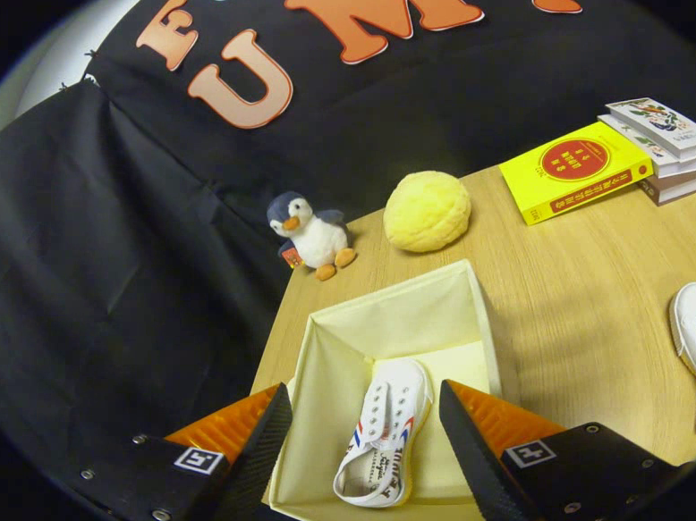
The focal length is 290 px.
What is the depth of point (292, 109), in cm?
64.5
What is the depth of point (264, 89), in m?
0.602
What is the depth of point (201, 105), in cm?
65.2
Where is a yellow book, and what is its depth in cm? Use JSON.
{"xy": [572, 171], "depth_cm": 37.7}
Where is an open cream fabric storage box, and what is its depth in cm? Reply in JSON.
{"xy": [334, 357], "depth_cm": 33.5}
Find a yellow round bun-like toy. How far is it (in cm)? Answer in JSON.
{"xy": [427, 211], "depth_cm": 46.9}
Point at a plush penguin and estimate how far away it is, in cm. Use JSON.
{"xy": [313, 236], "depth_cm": 62.9}
